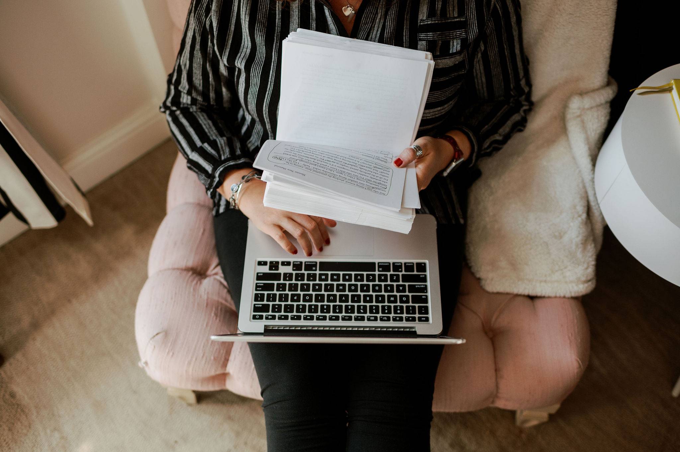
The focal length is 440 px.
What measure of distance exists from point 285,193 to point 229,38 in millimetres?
349

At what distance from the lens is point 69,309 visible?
127 centimetres

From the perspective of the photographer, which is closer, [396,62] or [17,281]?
[396,62]

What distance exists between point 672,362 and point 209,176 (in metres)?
1.32

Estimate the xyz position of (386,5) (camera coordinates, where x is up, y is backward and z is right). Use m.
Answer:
(0.38, -0.77, 0.08)

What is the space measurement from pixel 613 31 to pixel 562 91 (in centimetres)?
14

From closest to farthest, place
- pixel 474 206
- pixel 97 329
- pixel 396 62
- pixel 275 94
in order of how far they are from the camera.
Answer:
pixel 396 62 < pixel 275 94 < pixel 474 206 < pixel 97 329

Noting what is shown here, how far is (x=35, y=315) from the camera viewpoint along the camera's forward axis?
4.11ft

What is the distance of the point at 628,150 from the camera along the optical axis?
2.42 ft

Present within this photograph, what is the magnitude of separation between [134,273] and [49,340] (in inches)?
10.8

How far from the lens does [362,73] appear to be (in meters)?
0.68

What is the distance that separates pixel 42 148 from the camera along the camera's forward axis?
1.12 meters

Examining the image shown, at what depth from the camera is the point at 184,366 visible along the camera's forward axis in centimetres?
89

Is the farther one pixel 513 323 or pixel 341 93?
pixel 513 323

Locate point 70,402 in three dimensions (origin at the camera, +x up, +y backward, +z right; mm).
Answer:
(-457, -1139, -698)

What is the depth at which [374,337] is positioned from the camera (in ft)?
2.39

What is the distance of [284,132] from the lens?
733 millimetres

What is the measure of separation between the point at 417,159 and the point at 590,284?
48cm

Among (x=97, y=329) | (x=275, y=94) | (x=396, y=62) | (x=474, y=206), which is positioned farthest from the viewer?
(x=97, y=329)

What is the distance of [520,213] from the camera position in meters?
0.93

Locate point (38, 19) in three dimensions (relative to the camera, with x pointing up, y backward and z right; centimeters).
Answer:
(50, -106, -73)

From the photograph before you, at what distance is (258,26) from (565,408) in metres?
1.18

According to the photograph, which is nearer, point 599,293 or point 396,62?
point 396,62
